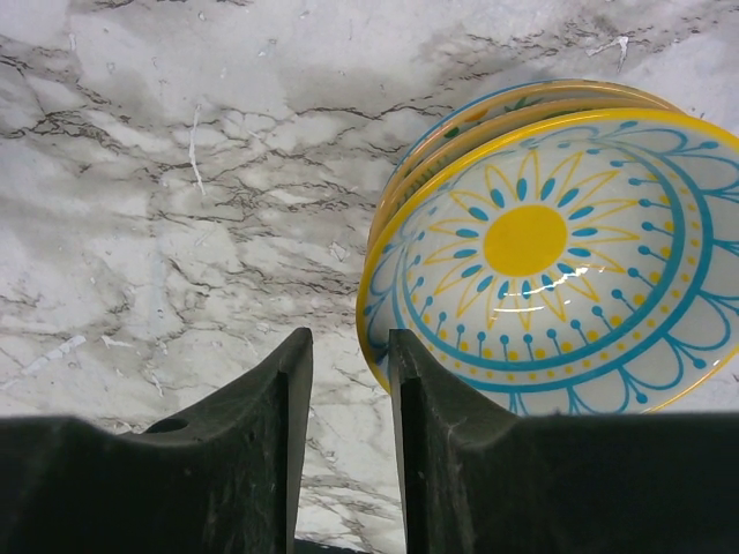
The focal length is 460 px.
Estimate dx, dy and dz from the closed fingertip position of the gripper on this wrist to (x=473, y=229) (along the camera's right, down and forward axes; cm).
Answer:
(4.4, -3.6, 1.6)

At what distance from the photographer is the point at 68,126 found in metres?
0.211

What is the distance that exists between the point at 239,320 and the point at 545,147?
0.190 m

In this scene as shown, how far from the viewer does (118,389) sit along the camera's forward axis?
300 mm

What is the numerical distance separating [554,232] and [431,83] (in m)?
0.082

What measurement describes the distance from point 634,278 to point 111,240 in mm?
248

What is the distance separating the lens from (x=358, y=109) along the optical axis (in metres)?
0.199

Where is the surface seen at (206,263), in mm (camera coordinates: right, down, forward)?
(-89, -8, 245)

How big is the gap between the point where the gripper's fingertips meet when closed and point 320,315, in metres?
0.111

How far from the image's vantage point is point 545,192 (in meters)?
0.156

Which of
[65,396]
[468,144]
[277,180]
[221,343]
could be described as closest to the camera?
[468,144]

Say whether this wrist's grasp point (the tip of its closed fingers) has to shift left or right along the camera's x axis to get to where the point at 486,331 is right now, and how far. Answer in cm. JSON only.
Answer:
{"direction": "right", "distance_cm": 5.3}

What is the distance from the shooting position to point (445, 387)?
9.3cm

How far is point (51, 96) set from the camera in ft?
0.671

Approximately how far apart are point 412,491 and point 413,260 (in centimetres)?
8.9

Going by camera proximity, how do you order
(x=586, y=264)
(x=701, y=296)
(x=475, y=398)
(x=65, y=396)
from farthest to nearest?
1. (x=65, y=396)
2. (x=586, y=264)
3. (x=701, y=296)
4. (x=475, y=398)

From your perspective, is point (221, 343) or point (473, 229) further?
point (221, 343)

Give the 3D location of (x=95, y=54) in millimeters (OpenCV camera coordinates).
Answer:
(-120, -97, 194)

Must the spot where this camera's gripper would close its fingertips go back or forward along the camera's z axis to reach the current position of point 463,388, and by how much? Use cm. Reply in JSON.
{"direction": "back", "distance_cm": 5.6}

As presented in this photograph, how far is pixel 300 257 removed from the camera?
23.9cm

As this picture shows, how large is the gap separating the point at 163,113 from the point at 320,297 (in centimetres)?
11.8

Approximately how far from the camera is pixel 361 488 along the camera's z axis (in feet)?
1.105

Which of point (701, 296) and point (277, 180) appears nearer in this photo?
point (701, 296)

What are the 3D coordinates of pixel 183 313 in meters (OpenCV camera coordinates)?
(-0.110, 0.020, 0.263)

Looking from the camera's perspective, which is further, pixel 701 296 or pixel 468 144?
pixel 701 296

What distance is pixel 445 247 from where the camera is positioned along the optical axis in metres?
0.167

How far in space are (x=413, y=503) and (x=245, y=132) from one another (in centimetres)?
17.5
